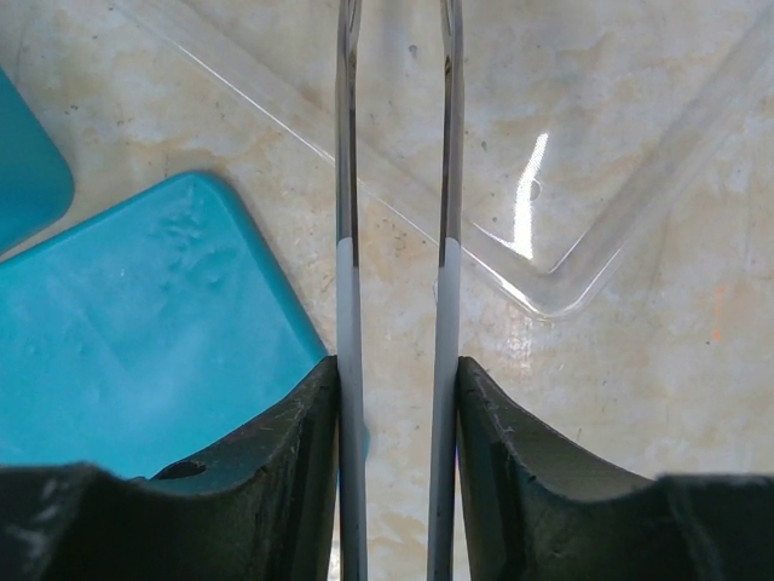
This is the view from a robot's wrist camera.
I need to center on the blue lid at x=127, y=339. Shift left or right? Reply in plain English. Hmm, left.
Please estimate how far the blue lid at x=127, y=339 lies ahead of the gripper tips along its pointing axis. Reply in plain English. 7.5 centimeters along the approach axis.
